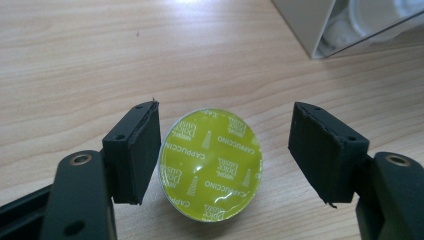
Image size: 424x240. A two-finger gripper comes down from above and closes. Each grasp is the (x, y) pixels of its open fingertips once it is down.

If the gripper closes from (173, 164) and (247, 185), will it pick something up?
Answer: No

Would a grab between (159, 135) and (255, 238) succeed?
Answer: Yes

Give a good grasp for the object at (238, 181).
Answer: [[148, 158], [273, 191]]

